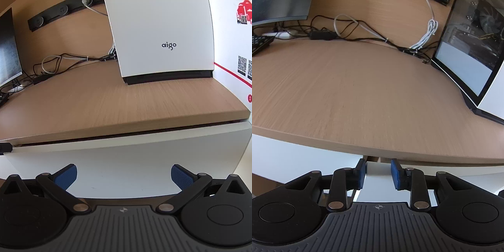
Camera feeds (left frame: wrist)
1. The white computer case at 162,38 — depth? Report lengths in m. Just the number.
0.234
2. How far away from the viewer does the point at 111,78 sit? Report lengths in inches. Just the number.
14.5
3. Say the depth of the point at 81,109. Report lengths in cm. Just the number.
24.9
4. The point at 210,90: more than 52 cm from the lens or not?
No
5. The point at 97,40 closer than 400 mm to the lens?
No
